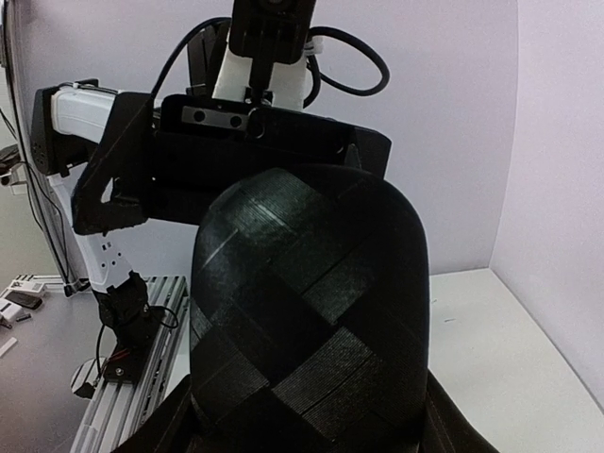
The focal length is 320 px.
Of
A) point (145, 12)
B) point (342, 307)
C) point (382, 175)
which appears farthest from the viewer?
point (145, 12)

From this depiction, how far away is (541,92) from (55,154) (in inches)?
32.89

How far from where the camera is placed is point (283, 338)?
0.067m

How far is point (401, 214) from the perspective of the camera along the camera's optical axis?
75 millimetres

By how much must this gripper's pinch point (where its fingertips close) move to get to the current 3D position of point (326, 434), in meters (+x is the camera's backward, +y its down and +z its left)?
(0.031, -0.006, -0.007)

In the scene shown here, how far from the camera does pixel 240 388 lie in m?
0.066

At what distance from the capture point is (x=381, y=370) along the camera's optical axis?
0.066 m

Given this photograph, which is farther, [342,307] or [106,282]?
[106,282]

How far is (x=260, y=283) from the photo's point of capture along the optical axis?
0.230 ft

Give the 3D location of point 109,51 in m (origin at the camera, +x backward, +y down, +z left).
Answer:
(-0.487, -0.335, 0.355)

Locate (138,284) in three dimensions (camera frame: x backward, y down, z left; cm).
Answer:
(-49.6, 9.6, 26.3)

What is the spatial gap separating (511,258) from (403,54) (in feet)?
1.690

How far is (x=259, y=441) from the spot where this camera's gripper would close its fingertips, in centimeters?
3.1

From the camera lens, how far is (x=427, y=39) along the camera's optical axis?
50.9 cm

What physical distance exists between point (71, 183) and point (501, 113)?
807 millimetres

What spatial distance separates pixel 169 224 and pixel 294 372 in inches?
25.87

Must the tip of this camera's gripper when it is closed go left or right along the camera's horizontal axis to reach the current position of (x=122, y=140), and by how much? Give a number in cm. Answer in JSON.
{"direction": "left", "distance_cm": 6.7}

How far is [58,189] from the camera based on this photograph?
1.208 ft

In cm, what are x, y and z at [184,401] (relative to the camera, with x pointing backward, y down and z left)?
(-7.5, 4.7, 3.0)

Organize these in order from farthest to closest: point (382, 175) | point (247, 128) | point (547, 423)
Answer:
point (547, 423), point (247, 128), point (382, 175)

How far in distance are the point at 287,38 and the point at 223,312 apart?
12.5 centimetres

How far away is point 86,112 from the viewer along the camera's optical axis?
295 millimetres

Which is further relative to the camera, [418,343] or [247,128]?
[247,128]

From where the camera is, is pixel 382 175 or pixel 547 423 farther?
pixel 547 423

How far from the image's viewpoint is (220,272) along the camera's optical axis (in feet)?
0.239

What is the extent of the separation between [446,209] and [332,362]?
69.7 cm

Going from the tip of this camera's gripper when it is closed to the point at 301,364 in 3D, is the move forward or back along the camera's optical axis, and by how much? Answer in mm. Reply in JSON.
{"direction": "back", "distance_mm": 28}
